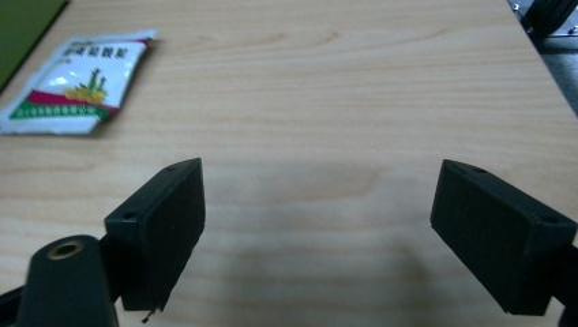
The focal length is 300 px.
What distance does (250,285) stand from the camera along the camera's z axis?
109mm

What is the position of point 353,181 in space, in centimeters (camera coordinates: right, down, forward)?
(2.8, 0.8, 12.8)

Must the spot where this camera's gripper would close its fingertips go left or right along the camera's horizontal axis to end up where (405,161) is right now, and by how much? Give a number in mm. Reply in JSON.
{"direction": "right", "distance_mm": 43}

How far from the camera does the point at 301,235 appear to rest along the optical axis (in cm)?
11.8

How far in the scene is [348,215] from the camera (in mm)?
121

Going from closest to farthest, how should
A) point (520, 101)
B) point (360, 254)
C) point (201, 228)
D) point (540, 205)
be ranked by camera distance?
point (540, 205) → point (201, 228) → point (360, 254) → point (520, 101)

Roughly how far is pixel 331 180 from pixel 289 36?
0.10 m

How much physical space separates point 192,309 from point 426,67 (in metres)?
0.16

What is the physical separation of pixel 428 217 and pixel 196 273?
93 mm

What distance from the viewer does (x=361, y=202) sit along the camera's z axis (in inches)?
4.85

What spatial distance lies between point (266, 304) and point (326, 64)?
0.13 metres

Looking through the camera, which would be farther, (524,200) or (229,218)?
(229,218)

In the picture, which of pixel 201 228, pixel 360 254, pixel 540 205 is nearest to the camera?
pixel 540 205

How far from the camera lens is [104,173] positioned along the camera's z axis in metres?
0.14

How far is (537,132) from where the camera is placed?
13.4 centimetres

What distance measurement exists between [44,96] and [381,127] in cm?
17.9

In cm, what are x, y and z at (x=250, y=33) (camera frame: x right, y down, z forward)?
(-2.4, -8.3, 18.8)

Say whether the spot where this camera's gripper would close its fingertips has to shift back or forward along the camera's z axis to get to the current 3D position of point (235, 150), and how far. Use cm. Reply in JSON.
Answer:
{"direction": "forward", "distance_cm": 2.9}

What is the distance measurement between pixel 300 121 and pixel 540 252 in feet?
0.34

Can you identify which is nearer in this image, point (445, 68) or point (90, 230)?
point (90, 230)

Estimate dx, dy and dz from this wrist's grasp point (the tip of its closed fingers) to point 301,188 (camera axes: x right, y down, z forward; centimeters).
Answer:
(-0.3, 0.4, 1.6)

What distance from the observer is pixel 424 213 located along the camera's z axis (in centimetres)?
11.9

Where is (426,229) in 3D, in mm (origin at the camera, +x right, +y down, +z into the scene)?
(54, 26, 115)

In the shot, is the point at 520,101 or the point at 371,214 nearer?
the point at 371,214

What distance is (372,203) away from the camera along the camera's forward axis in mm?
122

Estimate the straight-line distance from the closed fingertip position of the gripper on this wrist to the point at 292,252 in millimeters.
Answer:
29

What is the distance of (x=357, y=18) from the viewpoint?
18.8cm
